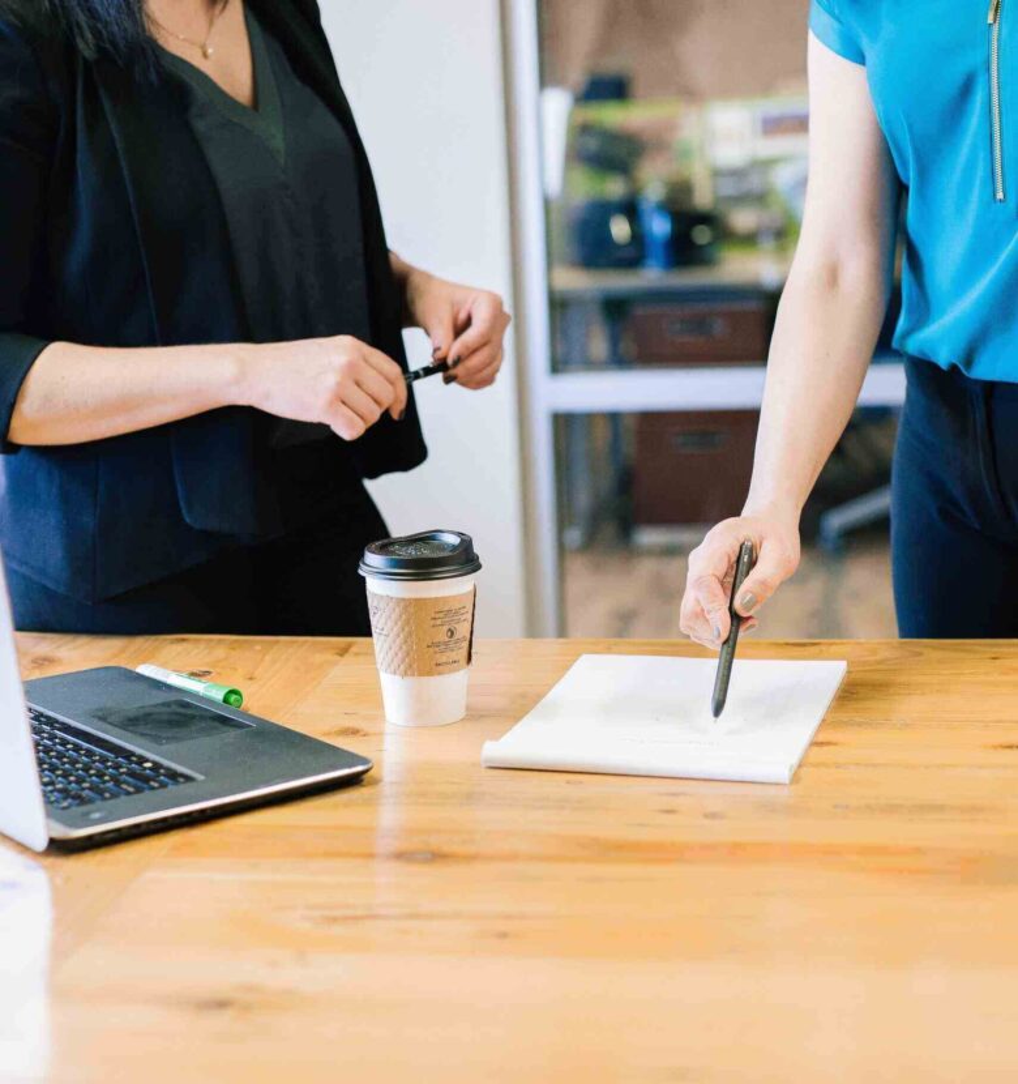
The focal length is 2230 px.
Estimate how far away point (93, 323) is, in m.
1.98
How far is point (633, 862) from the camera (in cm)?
142.8
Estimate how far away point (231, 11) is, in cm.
212.1
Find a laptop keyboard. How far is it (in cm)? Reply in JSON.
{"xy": [92, 765], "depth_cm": 157.8}
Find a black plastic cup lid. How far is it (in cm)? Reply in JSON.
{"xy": [422, 557], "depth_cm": 163.6}
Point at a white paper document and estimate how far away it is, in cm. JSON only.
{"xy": [672, 720], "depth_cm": 165.3}
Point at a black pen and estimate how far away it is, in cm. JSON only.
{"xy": [734, 634], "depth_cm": 167.7}
